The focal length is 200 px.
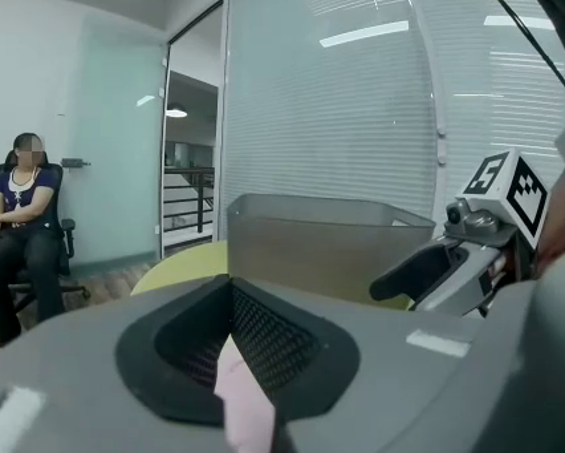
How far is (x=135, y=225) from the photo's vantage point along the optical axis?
1628mm

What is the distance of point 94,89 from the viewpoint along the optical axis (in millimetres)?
929

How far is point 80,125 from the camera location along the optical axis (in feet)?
3.09

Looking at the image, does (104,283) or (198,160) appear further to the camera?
(198,160)

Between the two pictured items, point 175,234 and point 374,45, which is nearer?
point 374,45

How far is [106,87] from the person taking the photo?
3.292 ft

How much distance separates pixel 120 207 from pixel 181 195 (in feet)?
3.16

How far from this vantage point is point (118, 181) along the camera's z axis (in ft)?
4.51

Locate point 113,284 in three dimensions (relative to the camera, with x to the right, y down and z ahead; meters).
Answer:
(-1.438, 0.609, 1.397)

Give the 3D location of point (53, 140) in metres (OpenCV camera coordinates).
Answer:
(-1.736, -0.580, 0.803)

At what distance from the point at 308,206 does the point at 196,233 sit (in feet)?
7.71

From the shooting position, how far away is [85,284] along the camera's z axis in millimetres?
1248

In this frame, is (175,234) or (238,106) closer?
(238,106)

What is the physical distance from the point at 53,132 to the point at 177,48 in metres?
1.58

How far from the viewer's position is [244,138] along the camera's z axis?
1067 mm

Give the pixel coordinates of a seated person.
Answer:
[23,230]

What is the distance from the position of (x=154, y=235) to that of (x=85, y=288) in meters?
0.86

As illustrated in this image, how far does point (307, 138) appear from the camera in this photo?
89.7cm
